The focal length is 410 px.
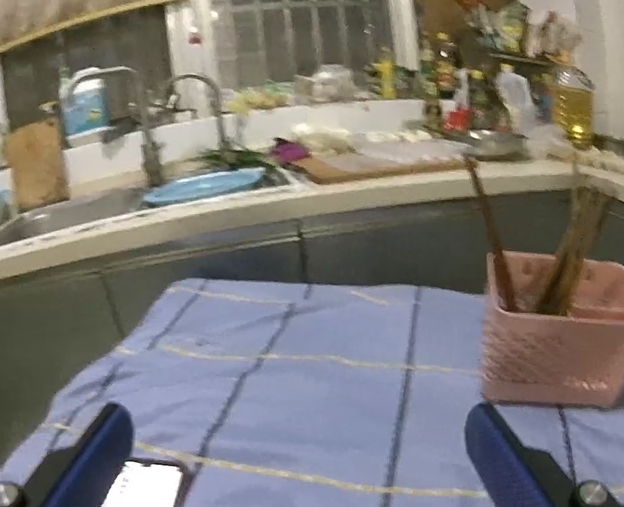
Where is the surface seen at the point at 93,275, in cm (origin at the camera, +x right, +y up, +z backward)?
(-40.8, -3.2, -68.7)

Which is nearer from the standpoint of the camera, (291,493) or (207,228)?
(291,493)

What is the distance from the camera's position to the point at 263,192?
754 mm

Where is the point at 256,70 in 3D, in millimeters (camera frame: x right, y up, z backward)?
(-188, 645, -1320)

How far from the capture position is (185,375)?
41.7 cm

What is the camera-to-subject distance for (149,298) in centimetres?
72.3

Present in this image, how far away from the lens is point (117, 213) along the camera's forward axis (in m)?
0.837

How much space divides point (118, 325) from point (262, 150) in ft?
2.112

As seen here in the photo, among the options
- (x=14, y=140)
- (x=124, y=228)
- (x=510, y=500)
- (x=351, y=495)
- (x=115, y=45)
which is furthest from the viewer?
(x=115, y=45)

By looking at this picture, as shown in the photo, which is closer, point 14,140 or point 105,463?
point 105,463

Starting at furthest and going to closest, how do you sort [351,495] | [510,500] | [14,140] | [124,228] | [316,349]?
[14,140], [124,228], [316,349], [351,495], [510,500]

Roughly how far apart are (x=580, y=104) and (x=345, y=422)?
1187mm

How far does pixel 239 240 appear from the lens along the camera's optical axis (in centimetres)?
73.1

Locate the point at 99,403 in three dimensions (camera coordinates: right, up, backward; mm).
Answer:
(-231, -157, -376)

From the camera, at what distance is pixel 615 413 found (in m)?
0.302

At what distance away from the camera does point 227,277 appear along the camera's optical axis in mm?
742

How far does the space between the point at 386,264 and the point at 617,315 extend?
0.515 meters

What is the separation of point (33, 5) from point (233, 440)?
4.664ft

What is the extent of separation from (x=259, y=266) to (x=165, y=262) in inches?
6.84

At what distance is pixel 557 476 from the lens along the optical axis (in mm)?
71

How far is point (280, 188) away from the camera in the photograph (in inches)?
30.39

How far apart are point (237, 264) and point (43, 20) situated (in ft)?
3.569

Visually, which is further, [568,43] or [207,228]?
[568,43]
